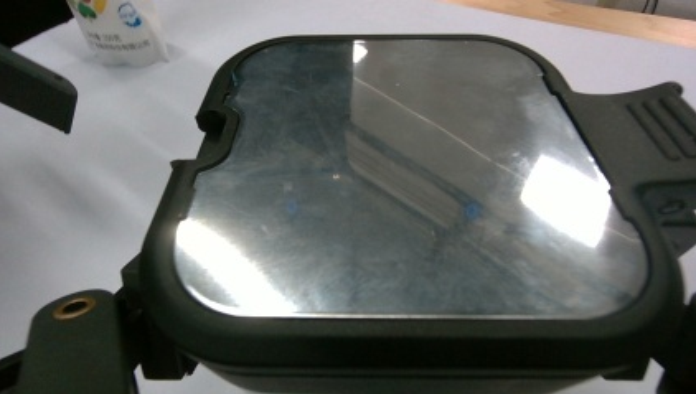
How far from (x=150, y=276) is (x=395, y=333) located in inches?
1.84

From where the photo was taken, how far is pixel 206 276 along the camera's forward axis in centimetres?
6.8

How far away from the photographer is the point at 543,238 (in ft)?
0.232

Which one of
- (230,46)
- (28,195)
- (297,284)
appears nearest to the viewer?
(297,284)

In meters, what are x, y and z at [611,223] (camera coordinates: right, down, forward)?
(0.053, 0.005, 0.072)

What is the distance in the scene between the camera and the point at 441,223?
7.4 cm

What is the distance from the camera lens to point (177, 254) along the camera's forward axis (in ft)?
0.231

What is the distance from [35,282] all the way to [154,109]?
143mm

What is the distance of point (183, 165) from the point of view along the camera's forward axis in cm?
8.5

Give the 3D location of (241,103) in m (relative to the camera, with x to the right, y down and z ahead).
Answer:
(-0.029, -0.026, 0.097)

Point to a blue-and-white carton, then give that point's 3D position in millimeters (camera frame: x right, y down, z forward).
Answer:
(117, 28), at (-195, -142, 300)

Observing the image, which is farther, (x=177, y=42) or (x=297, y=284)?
(x=177, y=42)

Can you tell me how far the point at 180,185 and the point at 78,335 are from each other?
3.4 centimetres

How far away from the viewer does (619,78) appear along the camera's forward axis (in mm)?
233

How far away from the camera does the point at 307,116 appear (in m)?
0.093

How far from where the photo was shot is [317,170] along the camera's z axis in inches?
3.25

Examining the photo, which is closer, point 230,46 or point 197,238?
point 197,238

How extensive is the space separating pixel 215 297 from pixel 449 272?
0.043 m
